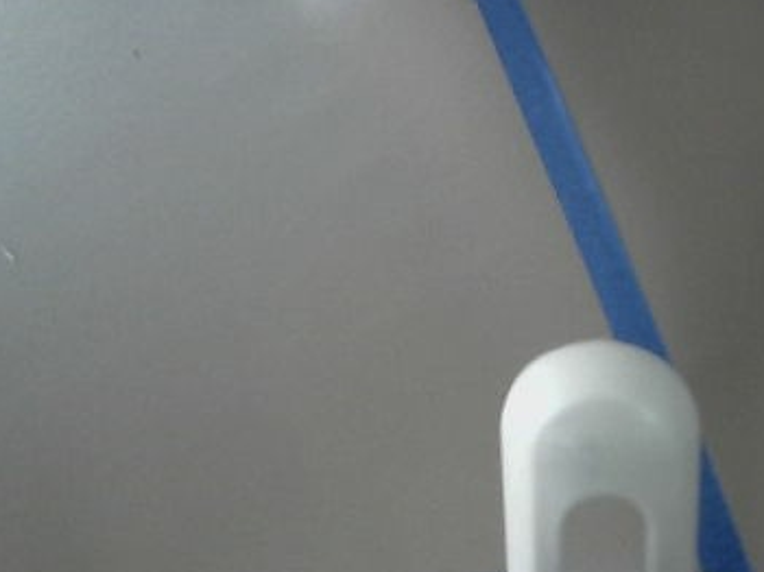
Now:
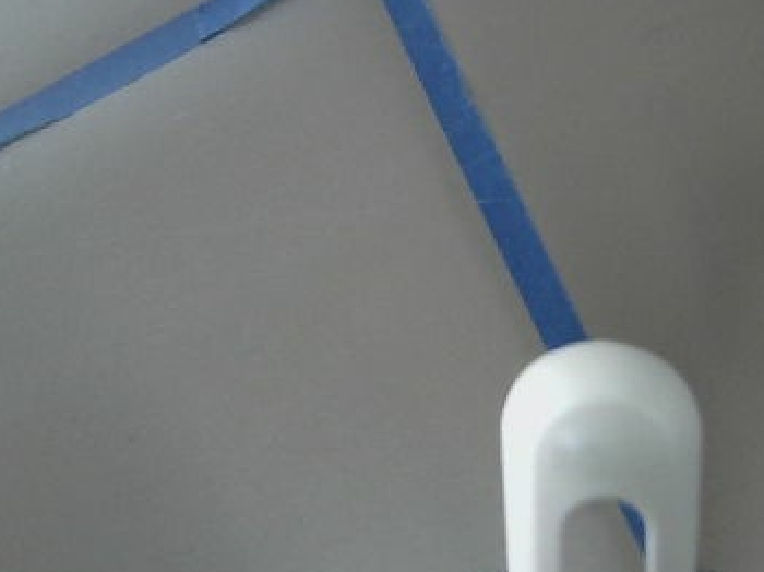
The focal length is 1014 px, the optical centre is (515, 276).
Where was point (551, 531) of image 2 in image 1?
moved
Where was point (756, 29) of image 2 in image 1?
out of view
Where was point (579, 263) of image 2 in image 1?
out of view
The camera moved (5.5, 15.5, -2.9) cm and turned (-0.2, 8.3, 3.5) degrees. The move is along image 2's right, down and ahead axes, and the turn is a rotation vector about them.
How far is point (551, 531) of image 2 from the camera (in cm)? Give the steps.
In image 1: it moved, so can't triangulate
Depth ≈ 13.2 cm
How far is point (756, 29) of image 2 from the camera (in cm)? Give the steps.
In image 1: out of view, so can't triangulate
Depth ≈ 23.6 cm
